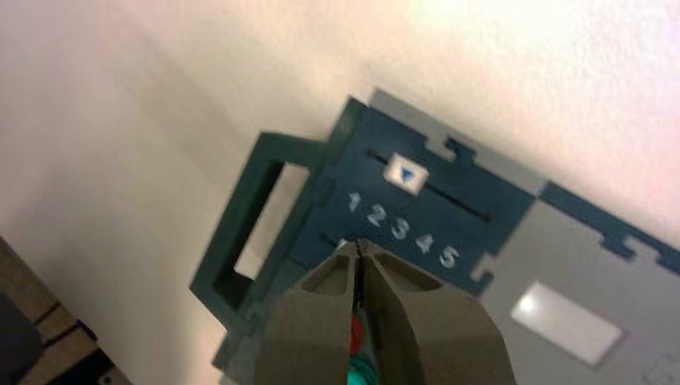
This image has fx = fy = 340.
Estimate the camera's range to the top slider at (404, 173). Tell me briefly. It's 17.0 centimetres away.
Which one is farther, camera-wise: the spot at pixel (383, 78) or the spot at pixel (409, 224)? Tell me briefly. The spot at pixel (383, 78) is further away.
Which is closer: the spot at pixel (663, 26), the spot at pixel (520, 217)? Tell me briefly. Closer: the spot at pixel (520, 217)
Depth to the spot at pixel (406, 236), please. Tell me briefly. Estimated at 18.9 centimetres.
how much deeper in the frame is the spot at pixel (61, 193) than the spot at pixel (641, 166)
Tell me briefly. Approximately 10.6 centimetres.
